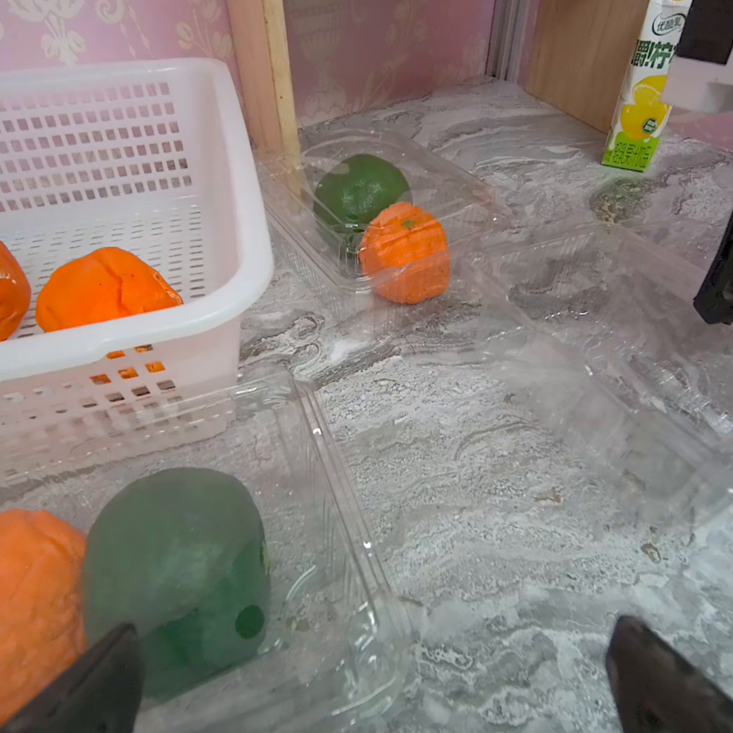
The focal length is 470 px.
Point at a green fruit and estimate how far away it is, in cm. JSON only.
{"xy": [365, 185], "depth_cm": 34.2}
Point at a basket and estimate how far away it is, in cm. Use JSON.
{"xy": [84, 159], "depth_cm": 40.8}
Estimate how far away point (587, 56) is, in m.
0.55
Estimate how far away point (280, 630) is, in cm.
19.7
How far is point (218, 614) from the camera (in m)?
0.15
